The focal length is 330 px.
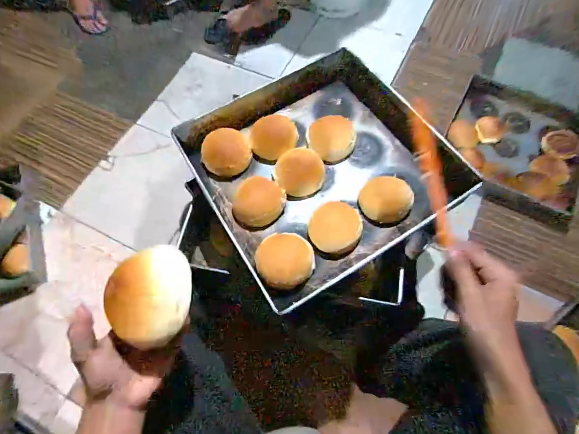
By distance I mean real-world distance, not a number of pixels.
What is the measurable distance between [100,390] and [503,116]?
4.729 ft

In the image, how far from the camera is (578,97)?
1.054 metres

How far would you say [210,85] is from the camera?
4.530ft

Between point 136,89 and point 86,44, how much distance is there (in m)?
0.271

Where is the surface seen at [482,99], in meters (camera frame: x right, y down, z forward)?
(0.647, -0.394, 1.112)

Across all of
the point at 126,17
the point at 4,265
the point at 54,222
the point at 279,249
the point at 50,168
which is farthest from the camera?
the point at 126,17

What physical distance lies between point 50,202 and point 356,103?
3.448 feet

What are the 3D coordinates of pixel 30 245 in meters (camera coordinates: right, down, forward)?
(-0.791, 0.088, 0.993)

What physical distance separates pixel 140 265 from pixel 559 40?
5.015 ft

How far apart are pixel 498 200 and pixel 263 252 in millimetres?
797

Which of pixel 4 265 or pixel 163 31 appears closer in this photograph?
pixel 4 265

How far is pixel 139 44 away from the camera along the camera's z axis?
1.555 m

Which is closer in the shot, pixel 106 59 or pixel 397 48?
pixel 397 48

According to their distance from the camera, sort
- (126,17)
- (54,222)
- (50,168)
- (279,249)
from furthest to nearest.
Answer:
(126,17)
(50,168)
(54,222)
(279,249)

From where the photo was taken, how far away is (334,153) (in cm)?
65.7

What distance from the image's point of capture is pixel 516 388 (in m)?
0.320

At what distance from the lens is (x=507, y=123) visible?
1.211m

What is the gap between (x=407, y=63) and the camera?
129.3 centimetres

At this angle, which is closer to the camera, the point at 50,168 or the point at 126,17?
the point at 50,168

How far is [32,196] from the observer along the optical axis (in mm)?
1071

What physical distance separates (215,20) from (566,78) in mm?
1367

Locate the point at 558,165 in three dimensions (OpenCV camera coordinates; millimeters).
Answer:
(833, -161, 1031)

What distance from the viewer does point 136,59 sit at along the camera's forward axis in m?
1.582
